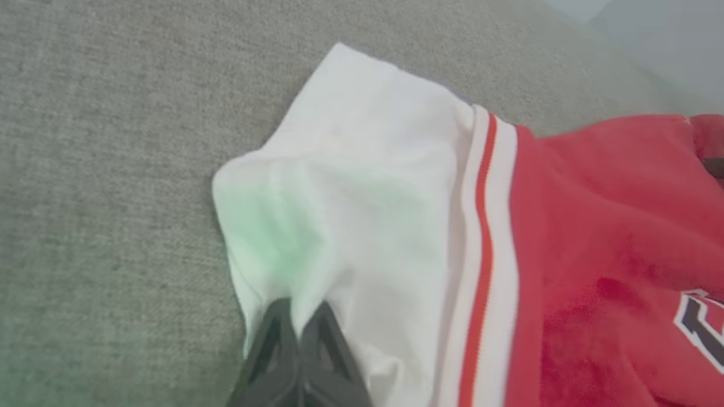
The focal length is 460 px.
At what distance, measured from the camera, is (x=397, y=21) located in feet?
0.619

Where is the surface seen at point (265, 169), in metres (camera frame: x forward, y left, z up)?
(0.109, 0.023, 0.008)

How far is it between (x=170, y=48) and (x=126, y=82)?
18mm

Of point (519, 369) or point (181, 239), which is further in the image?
point (519, 369)

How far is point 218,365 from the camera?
3.47 inches

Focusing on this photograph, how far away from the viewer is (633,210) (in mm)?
174

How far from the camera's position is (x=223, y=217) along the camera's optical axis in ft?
0.340

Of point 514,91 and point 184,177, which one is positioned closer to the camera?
point 184,177

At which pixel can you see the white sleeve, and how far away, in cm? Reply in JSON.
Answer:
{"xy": [365, 191], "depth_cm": 11.8}

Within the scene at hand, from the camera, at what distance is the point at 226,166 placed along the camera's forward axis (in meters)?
0.109

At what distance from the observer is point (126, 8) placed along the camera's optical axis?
0.122 m

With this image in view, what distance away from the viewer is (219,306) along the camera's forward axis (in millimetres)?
94

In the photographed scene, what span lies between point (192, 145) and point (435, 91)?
8.3 cm

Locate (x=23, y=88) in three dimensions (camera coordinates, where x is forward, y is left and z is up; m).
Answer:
(0.096, 0.075, 0.026)

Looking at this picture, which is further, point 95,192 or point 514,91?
point 514,91

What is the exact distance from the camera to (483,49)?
21.3 centimetres

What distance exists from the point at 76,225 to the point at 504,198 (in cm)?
11.7

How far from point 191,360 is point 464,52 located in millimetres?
167
